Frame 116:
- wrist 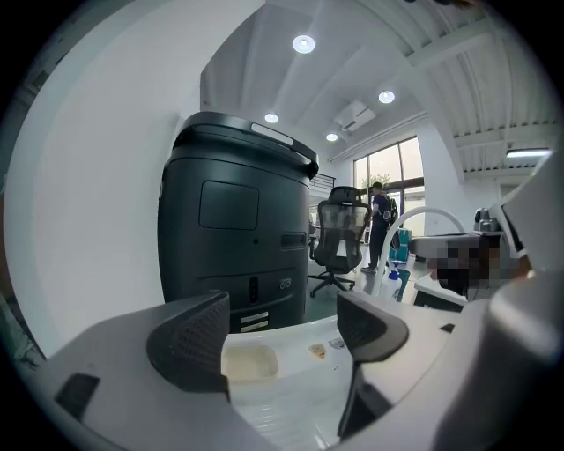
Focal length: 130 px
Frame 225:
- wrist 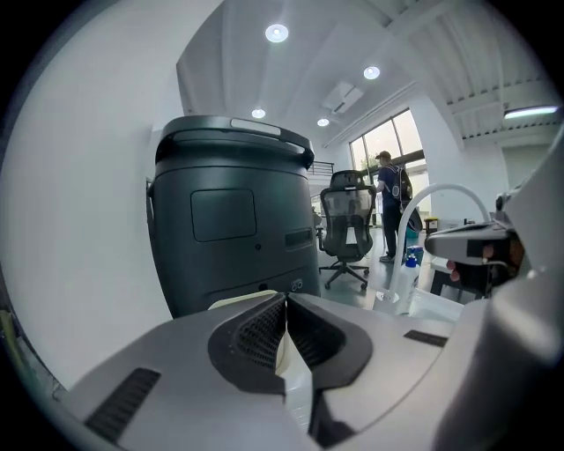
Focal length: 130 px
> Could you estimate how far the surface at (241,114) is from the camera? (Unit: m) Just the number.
4.3
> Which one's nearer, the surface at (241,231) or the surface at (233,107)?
surface at (241,231)
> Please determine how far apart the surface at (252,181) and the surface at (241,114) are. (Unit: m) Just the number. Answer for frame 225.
6.2
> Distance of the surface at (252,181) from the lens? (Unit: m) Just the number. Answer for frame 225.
0.3
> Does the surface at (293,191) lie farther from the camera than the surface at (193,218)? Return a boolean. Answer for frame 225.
true
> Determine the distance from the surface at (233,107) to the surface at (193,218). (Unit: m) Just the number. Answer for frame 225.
6.2
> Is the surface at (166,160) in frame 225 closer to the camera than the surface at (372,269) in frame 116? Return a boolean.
true
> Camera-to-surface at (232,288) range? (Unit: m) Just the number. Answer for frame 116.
0.4
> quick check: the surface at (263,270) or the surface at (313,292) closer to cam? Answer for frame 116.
surface at (263,270)
